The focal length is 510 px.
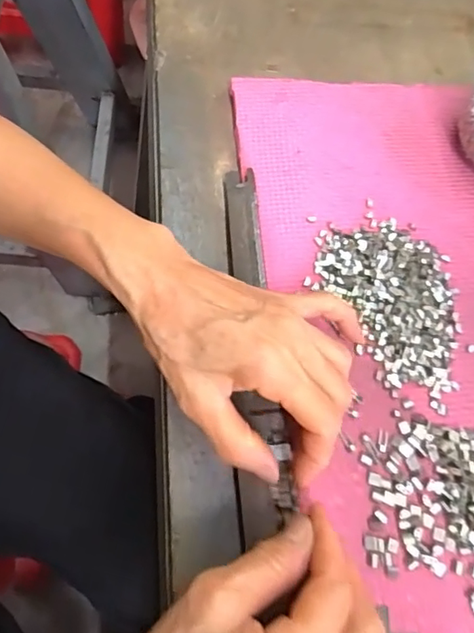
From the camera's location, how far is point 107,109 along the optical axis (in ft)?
3.10

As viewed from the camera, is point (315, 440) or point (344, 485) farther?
point (344, 485)

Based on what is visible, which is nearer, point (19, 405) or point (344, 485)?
point (344, 485)

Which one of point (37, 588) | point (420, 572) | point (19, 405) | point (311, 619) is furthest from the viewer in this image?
point (37, 588)

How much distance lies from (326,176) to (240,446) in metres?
0.20

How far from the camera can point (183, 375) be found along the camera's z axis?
0.27 m

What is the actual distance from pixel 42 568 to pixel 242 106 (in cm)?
81.1

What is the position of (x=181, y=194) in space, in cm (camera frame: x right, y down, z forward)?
(-4.1, -9.0, 36.0)

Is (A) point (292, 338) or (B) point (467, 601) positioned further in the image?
(B) point (467, 601)

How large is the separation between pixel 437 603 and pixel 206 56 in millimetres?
381

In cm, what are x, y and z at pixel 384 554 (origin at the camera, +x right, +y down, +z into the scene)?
(7.5, 12.0, 32.7)

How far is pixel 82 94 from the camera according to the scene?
0.95m

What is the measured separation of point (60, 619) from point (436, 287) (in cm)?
77.4

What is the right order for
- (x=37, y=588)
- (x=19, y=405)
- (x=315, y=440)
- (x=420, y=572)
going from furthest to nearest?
(x=37, y=588)
(x=19, y=405)
(x=420, y=572)
(x=315, y=440)

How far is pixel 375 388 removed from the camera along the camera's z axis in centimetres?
34.9

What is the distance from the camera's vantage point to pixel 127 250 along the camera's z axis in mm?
273

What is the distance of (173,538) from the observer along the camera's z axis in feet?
1.05

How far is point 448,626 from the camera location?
33.1 centimetres

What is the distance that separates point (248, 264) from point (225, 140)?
10.3 centimetres

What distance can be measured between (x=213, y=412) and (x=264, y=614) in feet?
0.27

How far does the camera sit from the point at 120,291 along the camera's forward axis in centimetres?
27.4

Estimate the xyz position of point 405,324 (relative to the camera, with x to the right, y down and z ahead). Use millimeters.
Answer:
(103, -1, 353)

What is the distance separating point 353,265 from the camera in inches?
13.97
